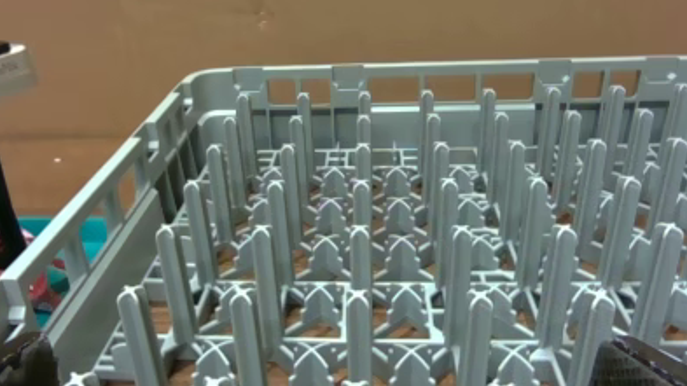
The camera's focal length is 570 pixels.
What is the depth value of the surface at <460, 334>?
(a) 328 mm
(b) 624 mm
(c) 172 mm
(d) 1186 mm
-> a
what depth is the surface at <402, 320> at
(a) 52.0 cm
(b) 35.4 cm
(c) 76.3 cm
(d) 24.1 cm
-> b
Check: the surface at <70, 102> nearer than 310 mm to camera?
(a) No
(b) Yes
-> a
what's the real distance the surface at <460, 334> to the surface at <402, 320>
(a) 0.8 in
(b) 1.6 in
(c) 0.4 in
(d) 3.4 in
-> b
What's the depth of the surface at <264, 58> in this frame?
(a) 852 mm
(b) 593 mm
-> b
